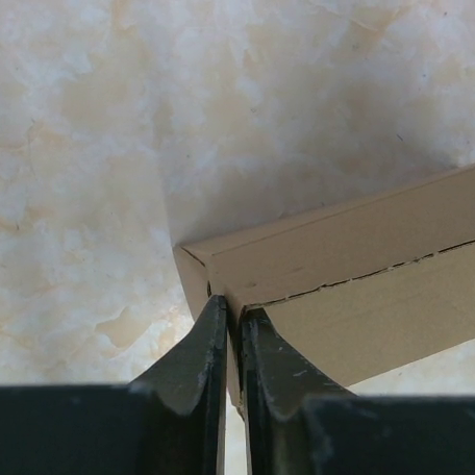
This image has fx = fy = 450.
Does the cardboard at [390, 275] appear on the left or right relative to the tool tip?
right
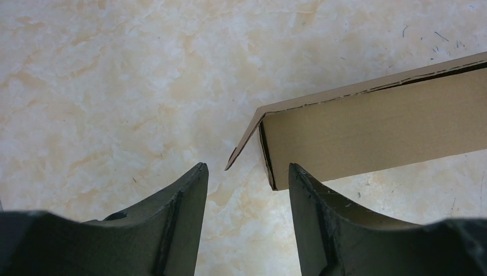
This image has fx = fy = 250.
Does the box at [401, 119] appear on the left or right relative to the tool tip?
right
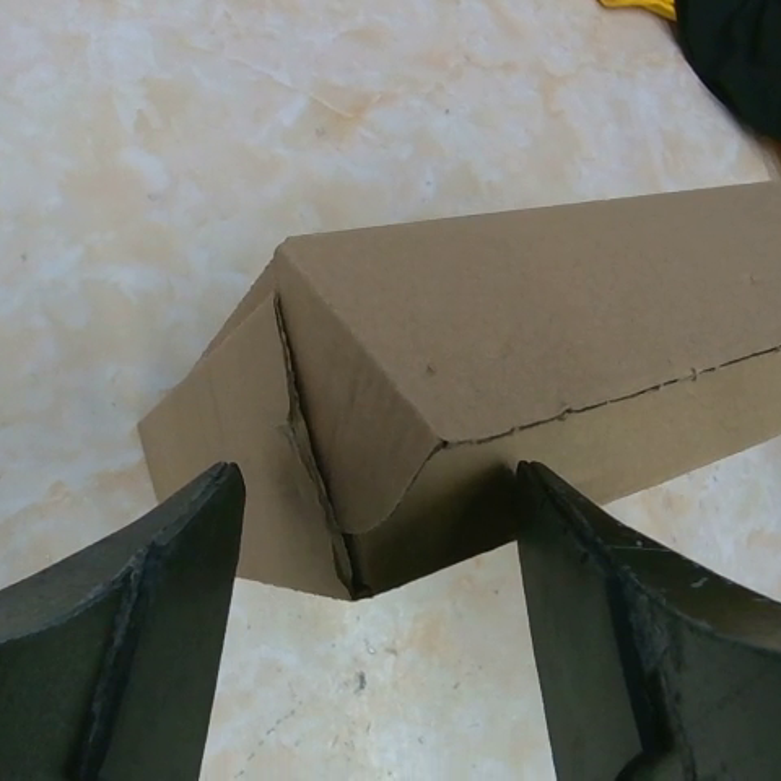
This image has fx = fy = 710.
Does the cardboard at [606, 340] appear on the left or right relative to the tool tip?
right
